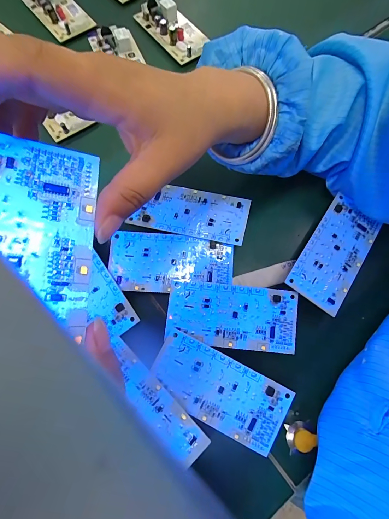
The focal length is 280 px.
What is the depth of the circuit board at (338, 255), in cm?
26.4
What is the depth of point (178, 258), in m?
0.255
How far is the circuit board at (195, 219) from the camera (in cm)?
27.3
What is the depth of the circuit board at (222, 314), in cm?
24.8
